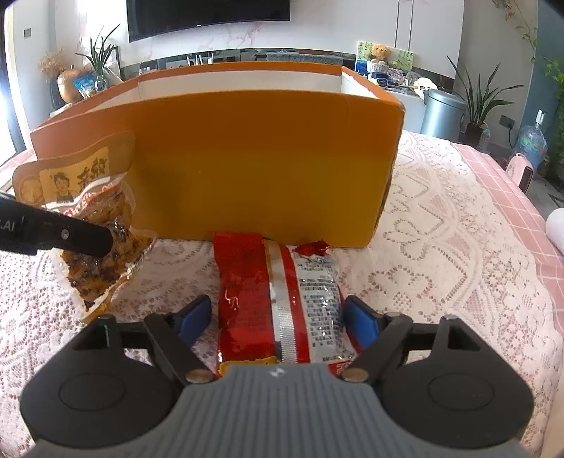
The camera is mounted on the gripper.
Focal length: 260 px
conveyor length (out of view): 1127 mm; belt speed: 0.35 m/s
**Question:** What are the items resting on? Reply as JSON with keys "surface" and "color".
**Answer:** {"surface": "table with a patterned cover", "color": "whitish"}

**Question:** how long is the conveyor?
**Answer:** The conveyor is 1127 mm long.

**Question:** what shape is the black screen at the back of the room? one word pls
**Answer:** Rectangular

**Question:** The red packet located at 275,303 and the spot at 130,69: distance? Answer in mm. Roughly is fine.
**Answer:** 2308

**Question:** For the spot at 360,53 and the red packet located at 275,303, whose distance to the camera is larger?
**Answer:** spot at 360,53

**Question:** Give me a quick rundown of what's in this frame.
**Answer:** A dark gripper is at the bottom of the frame, with a shiny red and silver packet right in front of it. Behind that is a large orange-brown open box with a white inside, and a second dark gripper finger or tool at the left is by a clear and brown package. The background has potted plants, a grey bin and part of a dark screen.

